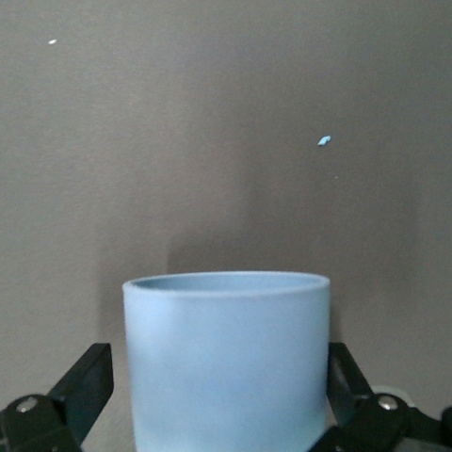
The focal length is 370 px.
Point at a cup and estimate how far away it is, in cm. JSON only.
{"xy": [228, 346], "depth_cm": 11.0}
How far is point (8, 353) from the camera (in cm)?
17.4
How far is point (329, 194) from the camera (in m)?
0.193
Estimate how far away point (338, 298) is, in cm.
18.6
